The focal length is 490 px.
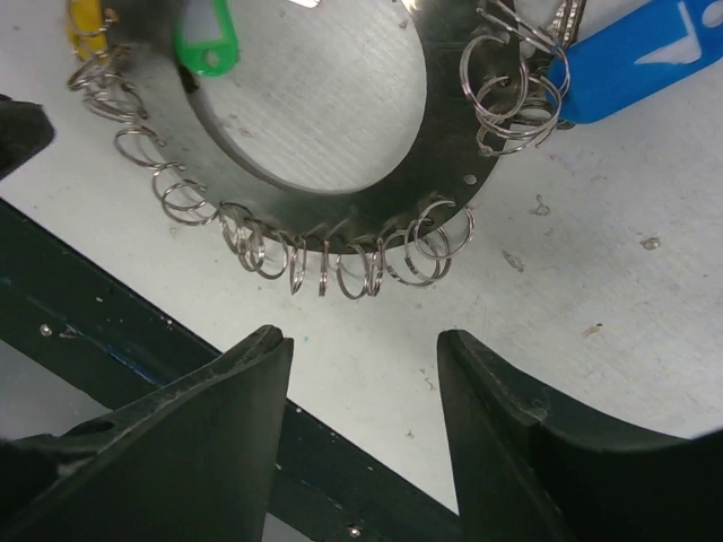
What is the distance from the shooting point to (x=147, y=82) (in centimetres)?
18.2

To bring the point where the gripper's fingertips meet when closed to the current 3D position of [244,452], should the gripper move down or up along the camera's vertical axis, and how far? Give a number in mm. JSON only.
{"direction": "down", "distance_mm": 19}

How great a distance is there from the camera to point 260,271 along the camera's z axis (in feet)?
0.74

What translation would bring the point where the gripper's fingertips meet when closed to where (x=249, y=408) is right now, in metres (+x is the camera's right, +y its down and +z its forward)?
(-0.024, 0.011, -0.045)

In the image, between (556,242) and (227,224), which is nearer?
(556,242)

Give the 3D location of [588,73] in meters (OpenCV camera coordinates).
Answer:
(0.062, -0.054, 0.133)

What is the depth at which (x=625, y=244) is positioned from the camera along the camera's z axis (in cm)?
16.2

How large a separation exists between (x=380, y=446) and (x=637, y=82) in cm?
22.0

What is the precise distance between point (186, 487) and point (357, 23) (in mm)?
134

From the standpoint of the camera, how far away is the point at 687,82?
0.426 ft

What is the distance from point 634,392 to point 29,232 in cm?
30.4

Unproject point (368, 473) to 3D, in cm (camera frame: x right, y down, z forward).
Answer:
(0.5, 12.3, 29.8)

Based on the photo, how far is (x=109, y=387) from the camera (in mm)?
331

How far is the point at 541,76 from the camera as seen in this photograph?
0.14 m

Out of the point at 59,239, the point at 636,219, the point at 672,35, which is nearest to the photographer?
the point at 672,35

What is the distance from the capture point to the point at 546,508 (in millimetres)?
61

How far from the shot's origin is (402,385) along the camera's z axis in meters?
0.24

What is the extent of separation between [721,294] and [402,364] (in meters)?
0.13

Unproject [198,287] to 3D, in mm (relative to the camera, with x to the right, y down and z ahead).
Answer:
(-81, 8, 246)

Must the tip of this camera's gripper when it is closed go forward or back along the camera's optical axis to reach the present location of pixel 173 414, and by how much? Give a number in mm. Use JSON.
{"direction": "back", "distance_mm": 73}

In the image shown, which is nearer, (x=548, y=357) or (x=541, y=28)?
(x=541, y=28)

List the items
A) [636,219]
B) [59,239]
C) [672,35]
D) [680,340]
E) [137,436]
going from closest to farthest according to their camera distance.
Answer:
1. [137,436]
2. [672,35]
3. [636,219]
4. [680,340]
5. [59,239]

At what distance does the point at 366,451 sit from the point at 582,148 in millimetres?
206

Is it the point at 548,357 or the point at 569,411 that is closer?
the point at 569,411

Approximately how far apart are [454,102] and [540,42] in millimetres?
29

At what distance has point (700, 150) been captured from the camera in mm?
138

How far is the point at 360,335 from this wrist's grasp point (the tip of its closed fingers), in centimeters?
8.1
